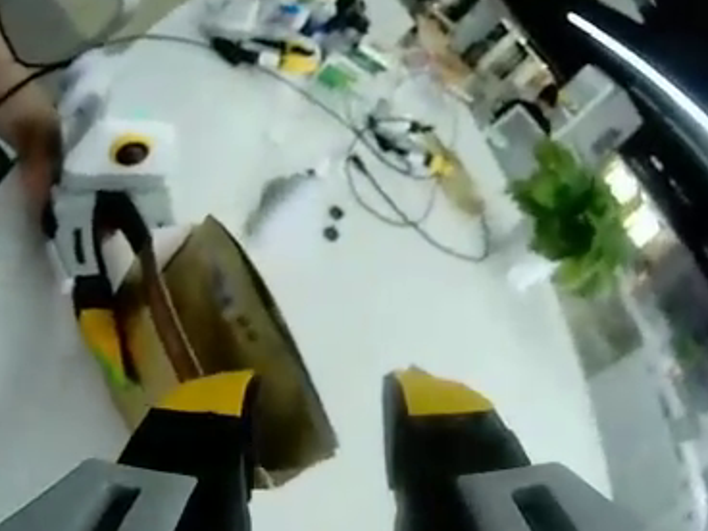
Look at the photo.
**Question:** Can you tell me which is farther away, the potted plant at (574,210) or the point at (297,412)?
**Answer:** the potted plant at (574,210)

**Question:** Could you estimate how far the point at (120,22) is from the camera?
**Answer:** roughly 79.7 centimetres

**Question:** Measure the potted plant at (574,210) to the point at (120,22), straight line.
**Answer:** roughly 117.8 centimetres

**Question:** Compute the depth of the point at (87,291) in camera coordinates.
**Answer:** roughly 20.2 centimetres

